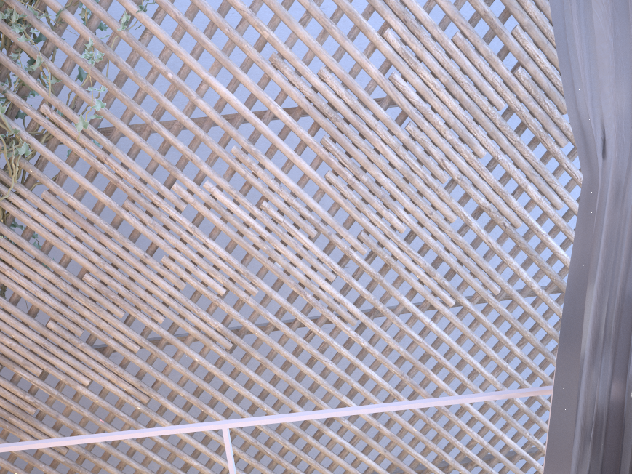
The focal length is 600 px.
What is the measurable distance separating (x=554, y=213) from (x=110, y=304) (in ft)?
5.93

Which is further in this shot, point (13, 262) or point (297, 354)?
point (297, 354)

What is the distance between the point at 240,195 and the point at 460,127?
2.83 ft

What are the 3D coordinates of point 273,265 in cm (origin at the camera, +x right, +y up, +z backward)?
(-17, -11, -249)

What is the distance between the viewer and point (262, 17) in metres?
3.70

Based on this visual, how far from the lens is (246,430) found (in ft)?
12.5

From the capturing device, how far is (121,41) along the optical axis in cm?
367

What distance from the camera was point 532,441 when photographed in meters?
2.70

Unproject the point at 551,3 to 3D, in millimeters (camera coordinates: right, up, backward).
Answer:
(241, 222, -756)

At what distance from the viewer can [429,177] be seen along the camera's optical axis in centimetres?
256

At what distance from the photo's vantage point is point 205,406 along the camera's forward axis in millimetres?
2466

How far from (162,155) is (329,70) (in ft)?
2.24

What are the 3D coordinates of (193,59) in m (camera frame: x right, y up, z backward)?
(-0.42, 0.57, -2.42)

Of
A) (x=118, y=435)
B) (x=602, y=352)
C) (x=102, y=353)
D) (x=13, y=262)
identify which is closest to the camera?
(x=602, y=352)

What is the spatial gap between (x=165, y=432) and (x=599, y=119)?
2.23ft

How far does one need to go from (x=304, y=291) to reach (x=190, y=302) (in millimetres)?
459

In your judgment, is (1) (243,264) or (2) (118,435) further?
(1) (243,264)

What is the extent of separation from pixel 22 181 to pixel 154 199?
1.59 feet

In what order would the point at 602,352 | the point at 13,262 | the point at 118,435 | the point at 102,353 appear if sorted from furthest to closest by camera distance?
the point at 102,353
the point at 13,262
the point at 118,435
the point at 602,352

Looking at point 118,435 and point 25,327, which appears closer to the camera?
point 118,435

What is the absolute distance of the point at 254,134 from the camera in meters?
2.52

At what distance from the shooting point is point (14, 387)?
2.35 meters

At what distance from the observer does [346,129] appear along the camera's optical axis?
8.22 ft
